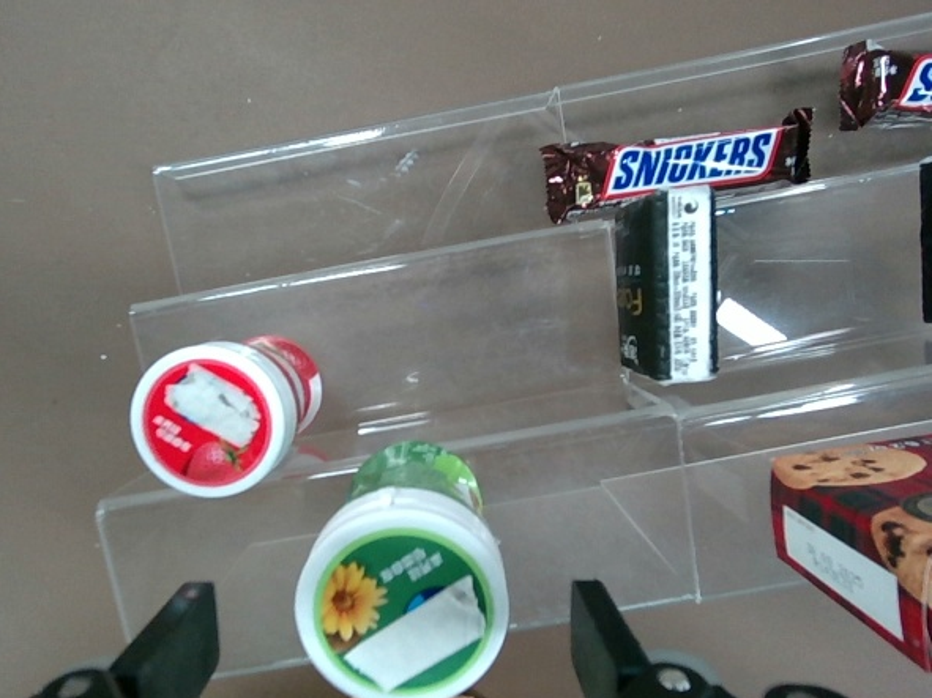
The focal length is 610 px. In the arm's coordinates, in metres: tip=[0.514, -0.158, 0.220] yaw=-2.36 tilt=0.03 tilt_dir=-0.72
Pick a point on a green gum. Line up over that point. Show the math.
Green gum: at (401, 591)
Where the gripper would land: (396, 587)
Gap right in the image ≈ 0.001 m
Gap up in the image ≈ 0.001 m
Image right, in the arm's axes = (cos(yaw), sin(yaw)) = (cos(-2.36), sin(-2.36)) = (-0.710, -0.704)
Image up, in the arm's axes = (-sin(yaw), cos(yaw)) = (0.704, -0.710)
Move = gap right × image right + gap up × image up = 0.001 × (-0.710, -0.704) + 0.001 × (0.704, -0.710) = (0.000, -0.001) m
Target = tip + move = (0.514, -0.158) + (0.000, -0.001) = (0.514, -0.159) m
Length of the move = √(0.000² + (-0.001)²) = 0.001 m
Already lined up (within 0.02 m)? 0.001 < 0.02, so yes
